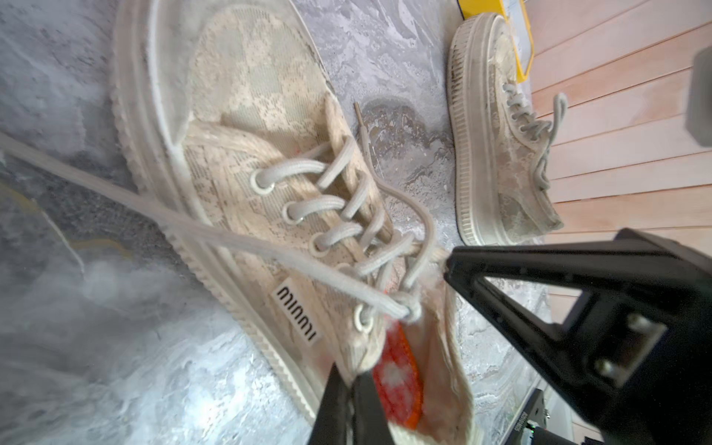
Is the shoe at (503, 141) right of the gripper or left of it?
right

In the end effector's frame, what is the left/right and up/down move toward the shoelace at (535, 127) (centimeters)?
right by 18.4 cm, up by 6.0 cm

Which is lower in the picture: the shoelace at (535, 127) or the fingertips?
the fingertips

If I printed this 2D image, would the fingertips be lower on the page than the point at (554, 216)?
yes

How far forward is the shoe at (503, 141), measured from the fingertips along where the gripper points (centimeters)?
19.1 cm

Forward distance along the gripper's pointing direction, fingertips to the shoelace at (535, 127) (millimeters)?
200 mm

